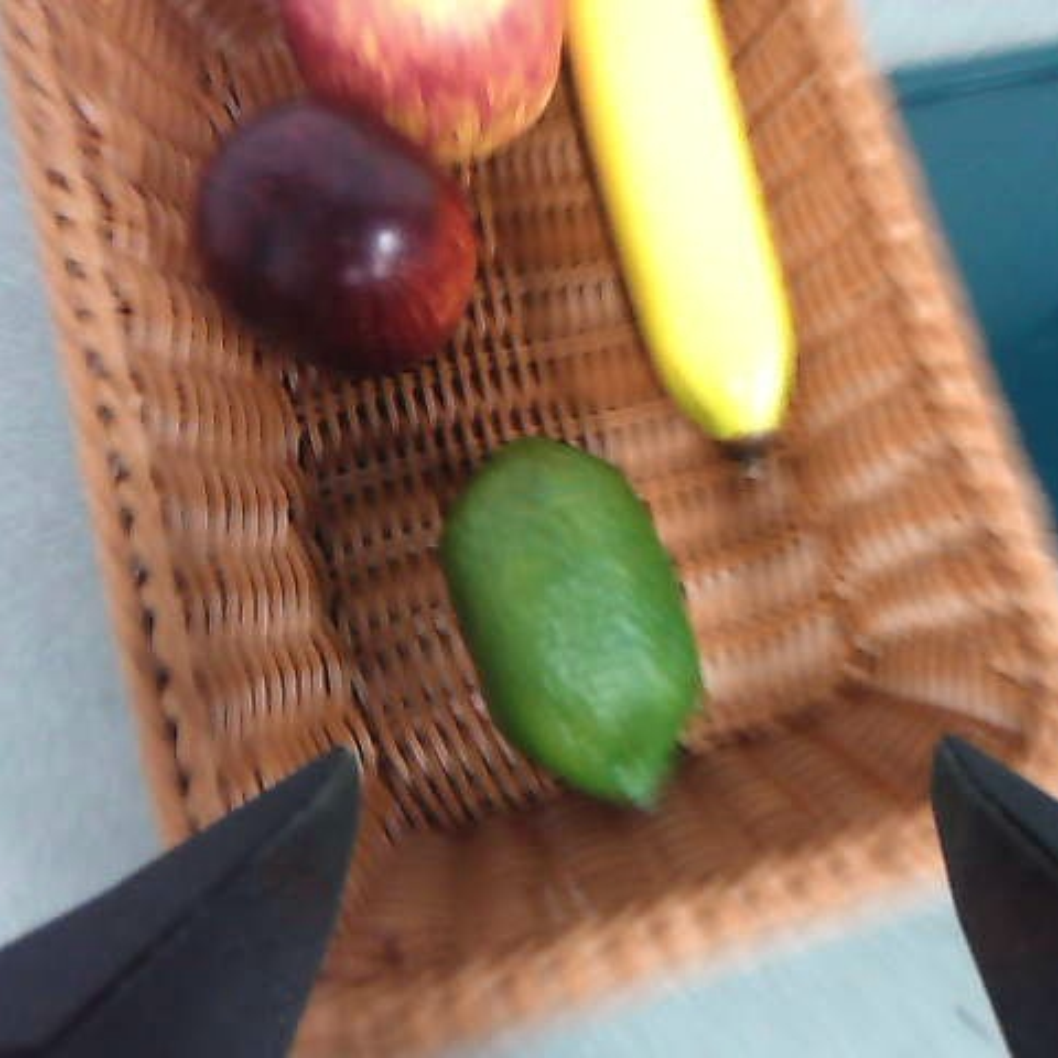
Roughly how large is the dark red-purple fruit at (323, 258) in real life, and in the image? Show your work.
True span ≈ 5.4 cm
Edges: (275, 341), (395, 135)
Apparent span = √((395 - 275)² + (341 - 135)²) = 238 px
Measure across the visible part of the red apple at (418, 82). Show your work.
True span ≈ 6.0 cm
Edges: (311, 82), (556, 82)
Apparent span = 556 - 311 = 245 px
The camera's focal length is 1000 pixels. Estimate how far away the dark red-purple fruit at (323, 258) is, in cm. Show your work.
Distance from the camera = focal length · true span / apparent span = 1000 · 5.4 / 238 = 22.7 cm
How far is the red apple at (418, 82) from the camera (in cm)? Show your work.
Distance from the camera = focal length · true span / apparent span = 1000 · 6.0 / 245 = 24.5 cm
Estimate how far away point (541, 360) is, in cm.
28.3
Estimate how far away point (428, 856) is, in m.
0.24
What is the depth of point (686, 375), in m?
0.25
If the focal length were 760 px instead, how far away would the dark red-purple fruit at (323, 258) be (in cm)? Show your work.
Distance from the camera = focal length · true span / apparent span = 760 · 5.4 / 238 = 17.2 cm
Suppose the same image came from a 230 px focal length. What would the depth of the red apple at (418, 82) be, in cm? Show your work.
Distance from the camera = focal length · true span / apparent span = 230 · 6.0 / 245 = 5.6 cm
